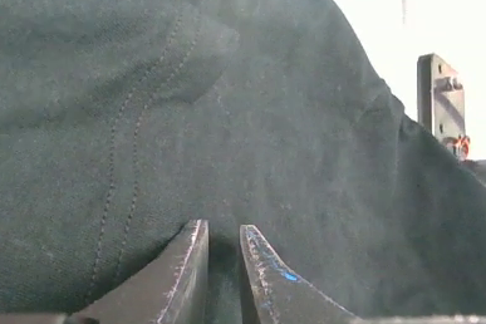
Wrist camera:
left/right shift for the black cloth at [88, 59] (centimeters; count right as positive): -3.2
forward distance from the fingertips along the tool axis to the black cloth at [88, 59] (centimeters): 1.6
